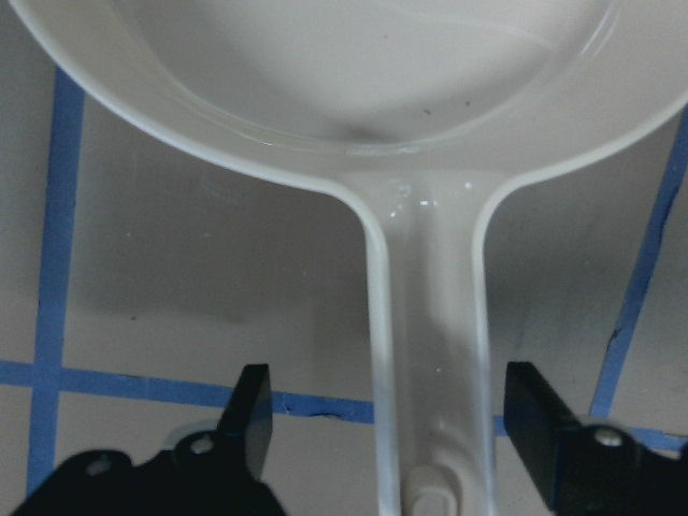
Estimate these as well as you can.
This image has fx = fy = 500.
Q1. From the camera, how far is the point at 14,474 in centimetres? Number only.
A1. 19.7

Q2. nearer the camera? the point at 534,341 or the point at 48,278
A2. point at 48,278

Q3. Distance between the point at 14,474 and the point at 604,48 please
Measure in centimetres. Number only.
A3. 27.7

Q4. Give an estimate of the distance between the point at 48,278 and the point at 178,97. Measure in centimetres. Number only.
A4. 8.1

Q5. What's the distance to the point at 604,48 from the camera position in centimetres? Number only.
A5. 18.2

Q6. Could you estimate how far the point at 600,202 is from the camera in centimetres? Number only.
A6. 20.9

Q7. Along the viewing direction, how far away is the point at 521,113 in centimetres? Number only.
A7. 18.9

Q8. does the camera sit more than 37 centimetres from the point at 178,97
A8. No

